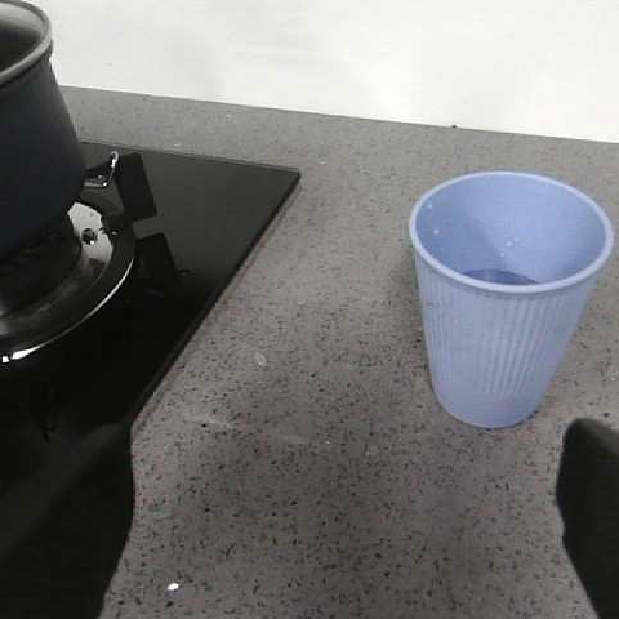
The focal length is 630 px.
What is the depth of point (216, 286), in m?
0.40
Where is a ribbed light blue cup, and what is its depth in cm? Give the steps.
Pixel: (513, 245)
Opposite edges: (435, 394), (538, 176)
Apparent size = √((538 - 435)² + (394 - 176)²) = 241 px
Physical size ≈ 11.6 cm
Depth = focal length × physical size / apparent size = 630 × 11.6 / 241 = 30.3 cm
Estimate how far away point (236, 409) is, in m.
0.33
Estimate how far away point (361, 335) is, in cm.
36.8
